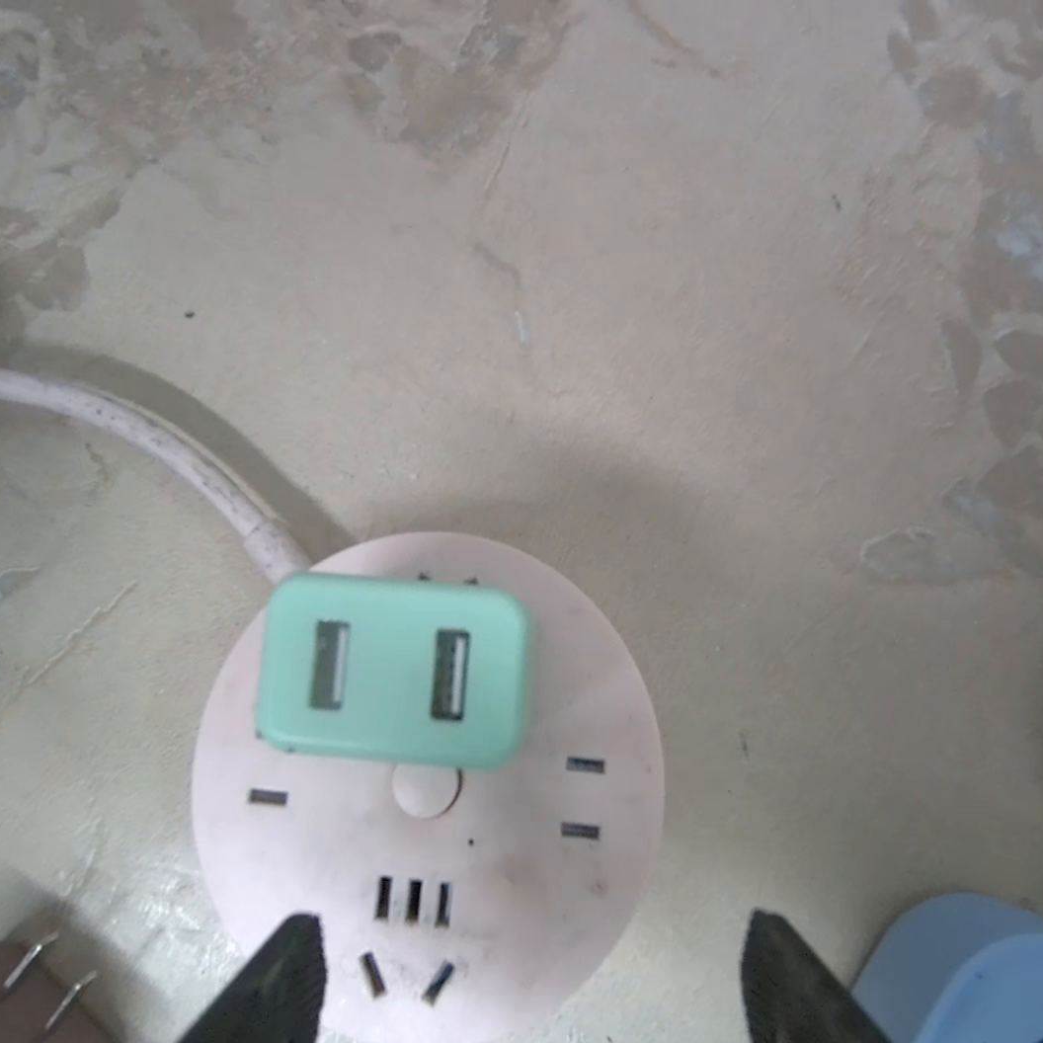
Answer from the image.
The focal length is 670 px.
[request] Please, the length of the green plug @ (x=398, y=664)? A rough figure will do. Say it as you would aloud.
[reply] Forty millimetres.
[request] Between the green plug @ (x=398, y=664) and the round pink power strip @ (x=470, y=878), which is further from where the shot was taken?
[reply] The round pink power strip.
